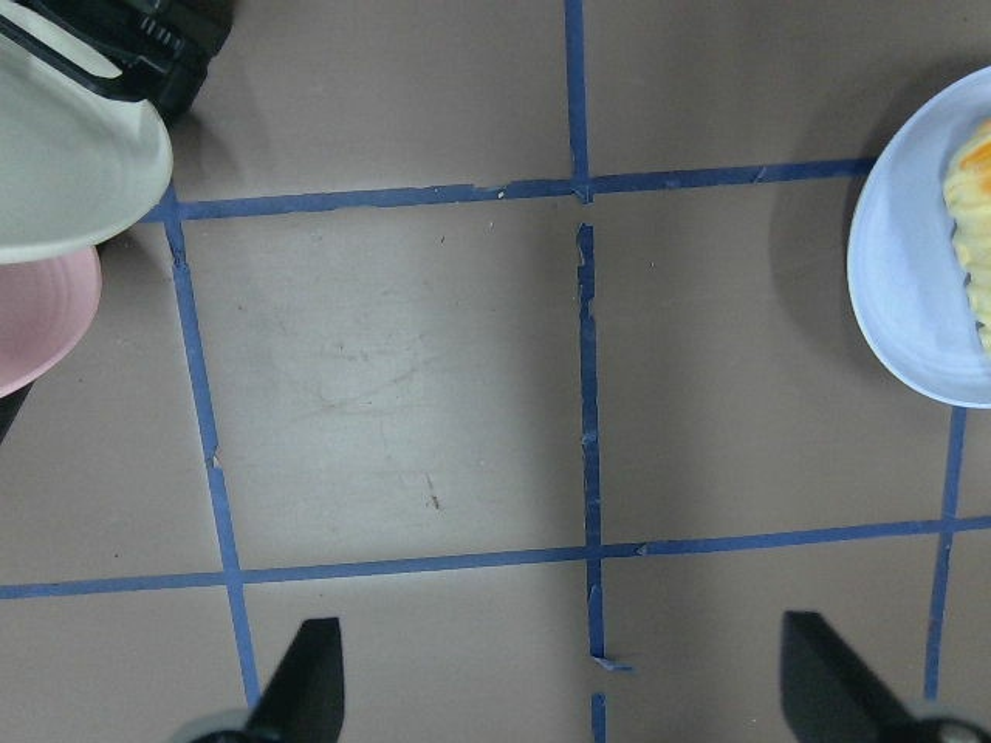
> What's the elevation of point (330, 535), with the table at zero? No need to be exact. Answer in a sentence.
Measured up from the table, point (330, 535) is at 0.00 m.
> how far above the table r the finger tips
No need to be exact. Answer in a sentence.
To bring its tips level with the table, the hand must descend 0.29 m.
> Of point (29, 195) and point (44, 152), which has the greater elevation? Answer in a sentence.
Of point (29, 195) and point (44, 152), point (29, 195) is higher.
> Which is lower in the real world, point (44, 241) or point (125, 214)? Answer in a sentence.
The one that's lower is point (125, 214).
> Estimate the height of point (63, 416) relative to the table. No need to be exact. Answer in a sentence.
Measured up from the table, point (63, 416) is at 0.00 m.
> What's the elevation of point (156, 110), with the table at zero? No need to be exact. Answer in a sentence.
Relative to the table, the height of point (156, 110) is 0.03 m.
